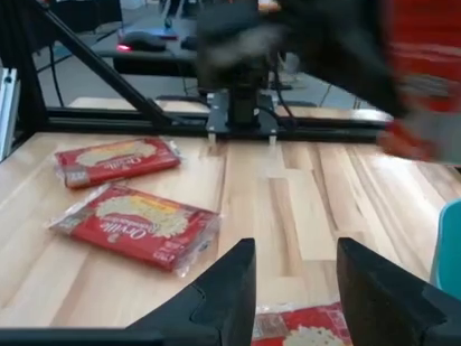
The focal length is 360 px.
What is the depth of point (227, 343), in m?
0.06
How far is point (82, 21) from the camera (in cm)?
412.4
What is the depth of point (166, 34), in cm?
102.9
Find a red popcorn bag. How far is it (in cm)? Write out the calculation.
Pixel: (93, 165)
Edges: (60, 171), (175, 150)
Size in pixels = sqrt((175 - 60)^2 + (171 - 150)^2) = 117 px
True size ≈ 16.8 cm
Distance = focal length * true size / size in pixels = 360 * 16.8 / 117 = 51.7 cm
